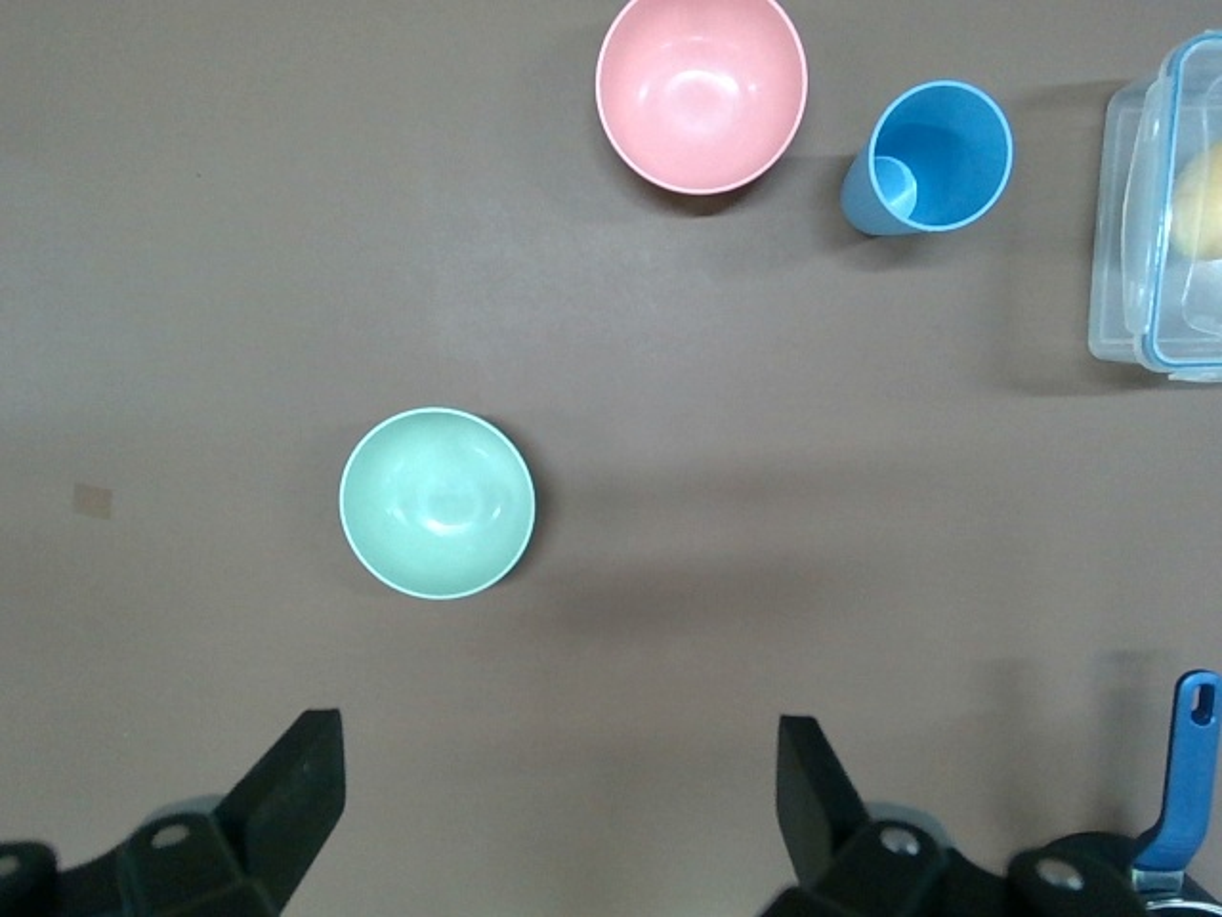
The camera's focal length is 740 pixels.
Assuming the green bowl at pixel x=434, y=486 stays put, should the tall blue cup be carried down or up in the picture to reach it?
Down
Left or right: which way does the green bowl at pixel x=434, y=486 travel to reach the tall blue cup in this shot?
Right
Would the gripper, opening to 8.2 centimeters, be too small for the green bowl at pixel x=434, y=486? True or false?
True
